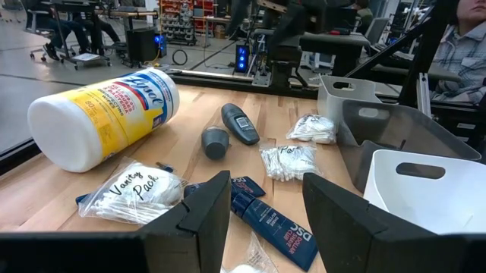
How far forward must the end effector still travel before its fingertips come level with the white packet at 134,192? 0.139m.
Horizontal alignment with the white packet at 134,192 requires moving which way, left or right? Left.
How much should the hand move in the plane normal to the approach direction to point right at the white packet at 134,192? 0.134m to the left / 0.094m down.
